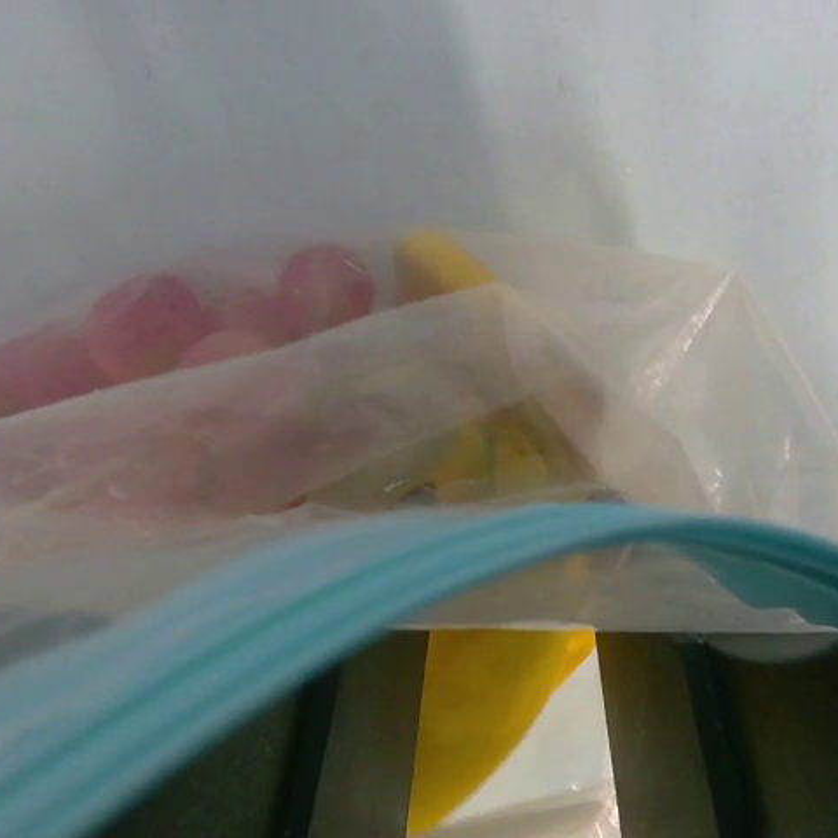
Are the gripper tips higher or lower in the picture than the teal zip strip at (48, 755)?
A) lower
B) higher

B) higher

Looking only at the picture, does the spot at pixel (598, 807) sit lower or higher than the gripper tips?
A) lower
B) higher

A) lower

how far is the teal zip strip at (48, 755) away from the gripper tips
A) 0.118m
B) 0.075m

A) 0.118m

